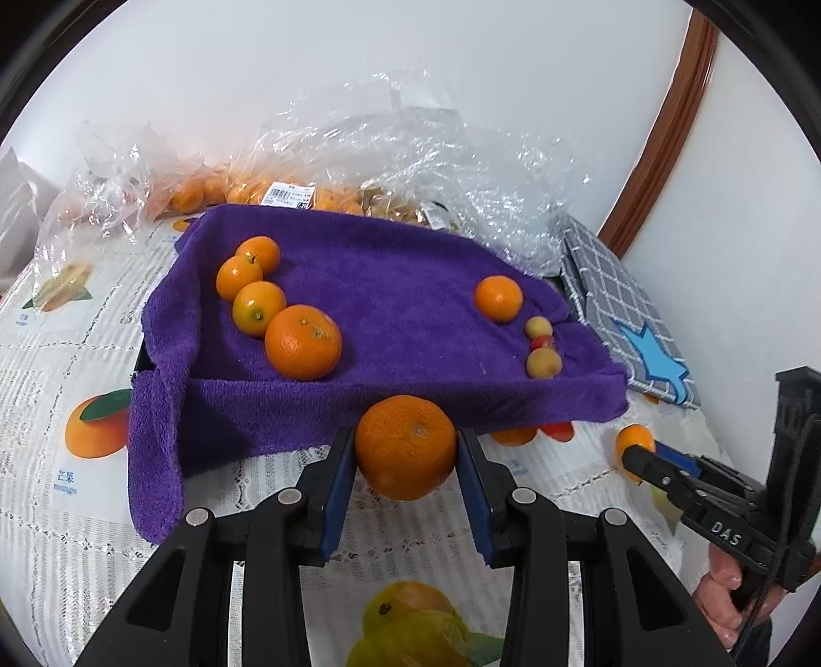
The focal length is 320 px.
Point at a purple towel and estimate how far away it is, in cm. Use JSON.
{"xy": [390, 288], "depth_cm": 25.8}
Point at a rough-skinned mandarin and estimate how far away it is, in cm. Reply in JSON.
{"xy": [403, 465], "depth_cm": 10.2}
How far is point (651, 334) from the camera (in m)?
0.371
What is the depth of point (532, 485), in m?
0.165
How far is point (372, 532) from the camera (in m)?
0.123
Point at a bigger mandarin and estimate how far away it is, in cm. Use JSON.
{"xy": [303, 341], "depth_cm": 14.8}
